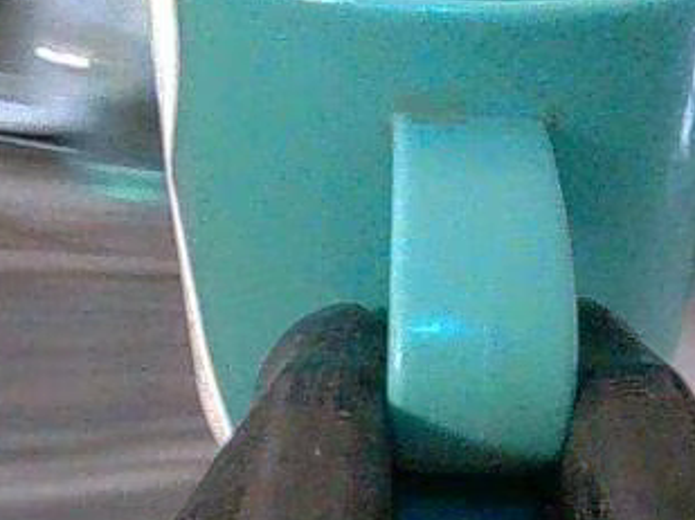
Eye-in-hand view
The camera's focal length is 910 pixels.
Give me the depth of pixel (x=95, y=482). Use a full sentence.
The distance between the lens and pixel (x=95, y=482) is 30.1 cm.
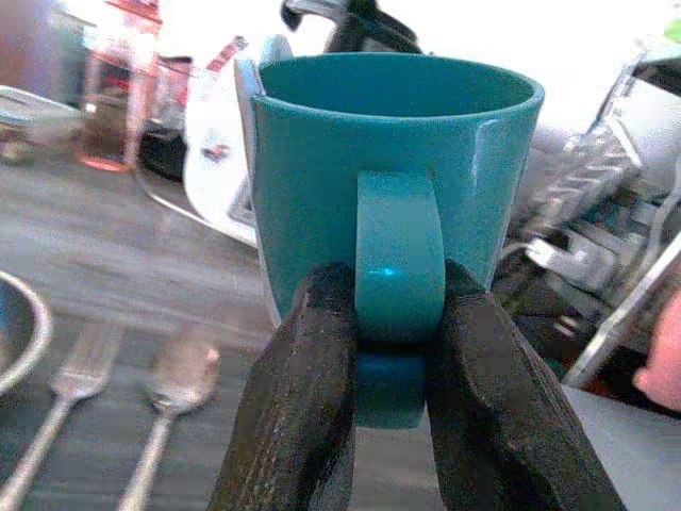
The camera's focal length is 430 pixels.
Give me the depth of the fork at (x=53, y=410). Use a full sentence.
The distance between the lens and the fork at (x=53, y=410) is 22.2 cm.
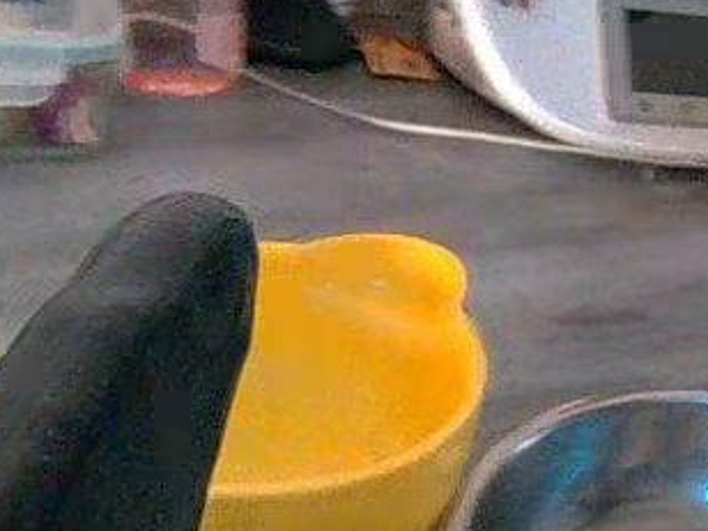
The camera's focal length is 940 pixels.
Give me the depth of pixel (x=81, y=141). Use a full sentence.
The distance between the lens and pixel (x=81, y=141) is 45.4 cm.
